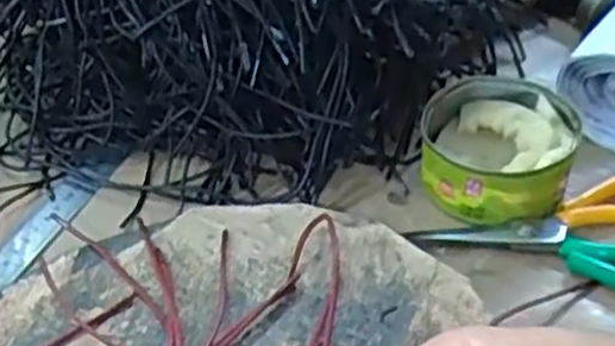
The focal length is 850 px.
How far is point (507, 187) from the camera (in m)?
0.461
